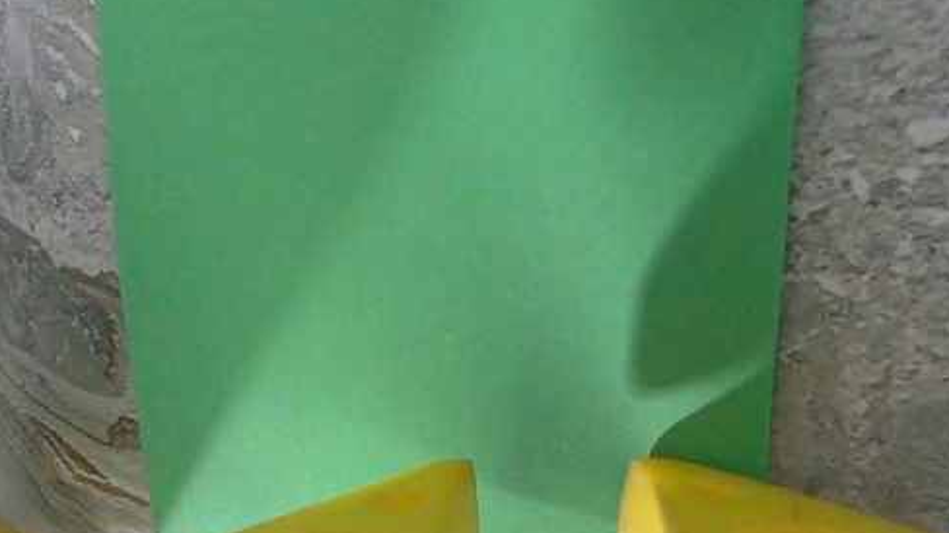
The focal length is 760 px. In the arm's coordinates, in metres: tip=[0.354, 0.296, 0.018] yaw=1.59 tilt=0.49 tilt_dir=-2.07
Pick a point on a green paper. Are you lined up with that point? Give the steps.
Green paper: at (452, 0)
Spot straight below the gripper: (569, 487)
Gap right in the image ≈ -0.013 m
Gap up in the image ≈ 0.059 m
Image right, in the arm's axes = (cos(yaw), sin(yaw)) = (cos(1.59), sin(1.59)) = (-0.019, 1.000)
Image up, in the arm's axes = (-sin(yaw), cos(yaw)) = (-1.000, -0.019)
Move = gap right × image right + gap up × image up = -0.013 × (-0.019, 1.000) + 0.059 × (-1.000, -0.019) = (-0.059, -0.014) m
Target = tip + move = (0.354, 0.296) + (-0.059, -0.014) = (0.295, 0.282) m
Distance to move = √((-0.059)² + (-0.014)²) = 0.061 m
Lined up (within 0.02 m)? 0.061 ≥ 0.02, so no
